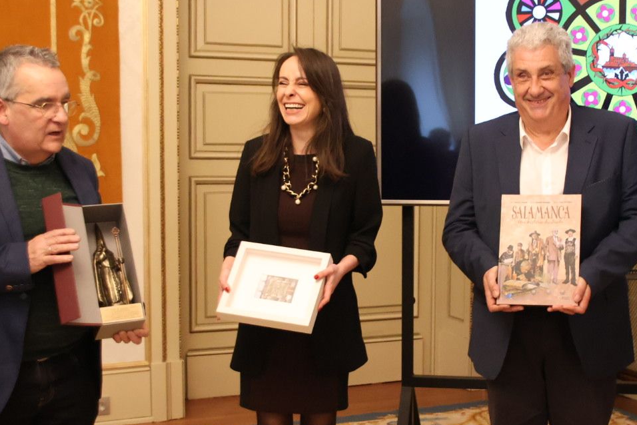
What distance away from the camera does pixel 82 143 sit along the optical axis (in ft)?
14.0

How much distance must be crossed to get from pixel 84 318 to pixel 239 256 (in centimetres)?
49

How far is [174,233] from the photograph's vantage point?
14.7ft

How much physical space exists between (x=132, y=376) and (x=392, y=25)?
2184mm

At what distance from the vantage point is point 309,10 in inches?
198

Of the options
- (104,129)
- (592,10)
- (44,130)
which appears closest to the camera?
(44,130)

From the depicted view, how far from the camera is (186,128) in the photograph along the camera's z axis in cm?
483

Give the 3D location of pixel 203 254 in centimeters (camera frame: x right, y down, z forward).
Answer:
(-60, 22, 492)

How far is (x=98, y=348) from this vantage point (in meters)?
2.40

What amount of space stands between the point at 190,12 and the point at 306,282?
2.73 metres

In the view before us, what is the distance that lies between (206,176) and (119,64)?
81 cm

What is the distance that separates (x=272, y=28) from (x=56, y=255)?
3071mm

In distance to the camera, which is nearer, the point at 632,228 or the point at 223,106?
the point at 632,228

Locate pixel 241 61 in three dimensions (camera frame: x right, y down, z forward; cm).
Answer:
(-40, -79, 492)

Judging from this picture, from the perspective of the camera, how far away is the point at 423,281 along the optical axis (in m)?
5.32

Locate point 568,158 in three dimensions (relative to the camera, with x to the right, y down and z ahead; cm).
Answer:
(66, -14, 240)

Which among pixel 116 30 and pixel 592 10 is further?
pixel 116 30

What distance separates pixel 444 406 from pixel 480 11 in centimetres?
223

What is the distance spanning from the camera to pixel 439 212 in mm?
5181

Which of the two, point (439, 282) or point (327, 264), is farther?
point (439, 282)

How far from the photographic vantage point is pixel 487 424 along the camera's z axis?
4.26m

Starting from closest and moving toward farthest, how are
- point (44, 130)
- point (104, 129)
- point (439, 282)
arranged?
point (44, 130), point (104, 129), point (439, 282)

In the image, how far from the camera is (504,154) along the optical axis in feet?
8.07
